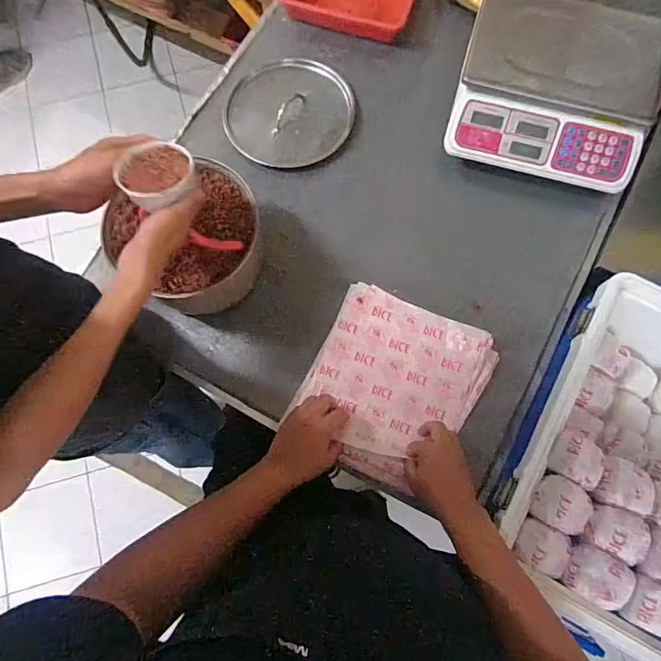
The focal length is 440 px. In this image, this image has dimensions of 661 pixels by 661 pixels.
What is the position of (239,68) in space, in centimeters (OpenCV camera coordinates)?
(-17.7, -51.3, 90.5)

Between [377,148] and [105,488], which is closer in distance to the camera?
[377,148]

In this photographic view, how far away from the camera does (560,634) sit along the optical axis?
45.1 cm

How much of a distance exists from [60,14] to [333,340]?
2121mm

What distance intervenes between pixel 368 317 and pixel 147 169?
0.396 meters

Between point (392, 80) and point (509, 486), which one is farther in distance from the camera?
point (392, 80)

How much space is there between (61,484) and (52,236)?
0.918 metres

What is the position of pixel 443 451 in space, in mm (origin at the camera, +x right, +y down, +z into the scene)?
(164, 177, 628)

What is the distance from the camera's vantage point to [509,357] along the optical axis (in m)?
0.763

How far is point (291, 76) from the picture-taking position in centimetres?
88.0

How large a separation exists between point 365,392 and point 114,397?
0.395 meters

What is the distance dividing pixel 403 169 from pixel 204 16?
1229 mm

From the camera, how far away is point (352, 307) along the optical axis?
0.765m

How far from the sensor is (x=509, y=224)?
81.0cm

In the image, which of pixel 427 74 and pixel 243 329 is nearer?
pixel 243 329

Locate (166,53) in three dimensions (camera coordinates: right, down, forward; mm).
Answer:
(-687, -1160, 1945)

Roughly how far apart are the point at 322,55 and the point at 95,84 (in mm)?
1414

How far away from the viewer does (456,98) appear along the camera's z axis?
0.813 meters

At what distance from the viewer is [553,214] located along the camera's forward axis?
0.783m

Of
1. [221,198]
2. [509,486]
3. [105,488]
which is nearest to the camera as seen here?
[509,486]

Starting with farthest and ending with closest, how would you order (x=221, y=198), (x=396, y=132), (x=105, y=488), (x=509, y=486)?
(x=105, y=488)
(x=396, y=132)
(x=221, y=198)
(x=509, y=486)

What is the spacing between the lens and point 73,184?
0.560 meters

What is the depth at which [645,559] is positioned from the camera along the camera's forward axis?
55.9cm
